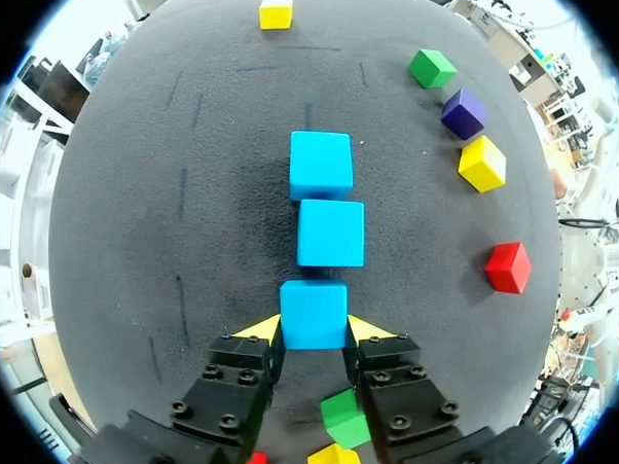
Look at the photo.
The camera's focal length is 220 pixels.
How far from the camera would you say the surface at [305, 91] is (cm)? 13.6 centimetres
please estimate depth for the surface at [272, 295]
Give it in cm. 11.8 centimetres
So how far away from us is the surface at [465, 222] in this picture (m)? 0.135 metres
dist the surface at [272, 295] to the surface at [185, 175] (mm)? 95 millimetres
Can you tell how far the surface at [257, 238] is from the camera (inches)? 4.8 inches
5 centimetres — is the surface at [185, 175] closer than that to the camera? No
